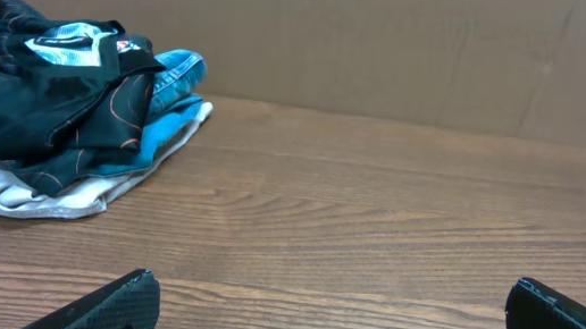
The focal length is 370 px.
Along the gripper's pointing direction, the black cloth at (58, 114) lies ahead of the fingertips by 8.9 inches.
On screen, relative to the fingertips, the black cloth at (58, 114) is higher.
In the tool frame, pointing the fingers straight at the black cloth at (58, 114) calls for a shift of 9.4 inches left and 1.2 inches down.
